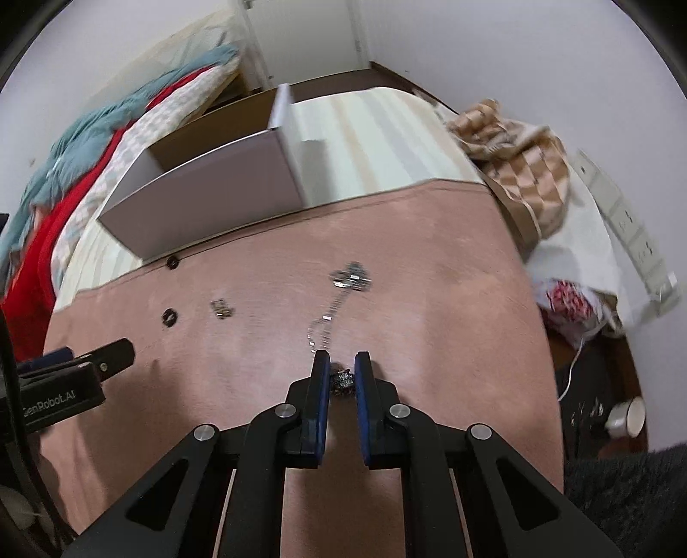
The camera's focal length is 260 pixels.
What is the distance between the camera and the open white cardboard box near (206,202)?
A) 8.7 cm
B) 17.1 cm
C) 33.5 cm
D) 4.4 cm
B
How far does the point at (506,291) lie from the point of view of this shot?
A) 7.9 cm
B) 23.6 cm
C) 13.6 cm
C
Let me know the depth of the point at (539,410).
A) 40.8 cm
B) 20.3 cm
C) 5.0 cm
D) 10.1 cm
D
Need the closer of the point at (438,173) and the point at (348,393) to the camera.
A) the point at (438,173)
B) the point at (348,393)
B
depth of the point at (332,250)
A) 54.1 cm
B) 30.4 cm
C) 9.6 cm
D) 17.0 cm
D
what is distance between the open white cardboard box near (206,202) and the point at (438,173)
A) 18.4 cm
B) 166.8 cm
C) 80.0 cm
D) 38.4 cm
A
I'm wondering how far the point at (329,120) is from the point at (332,250).
A) 38.8 cm
B) 20.1 cm
B
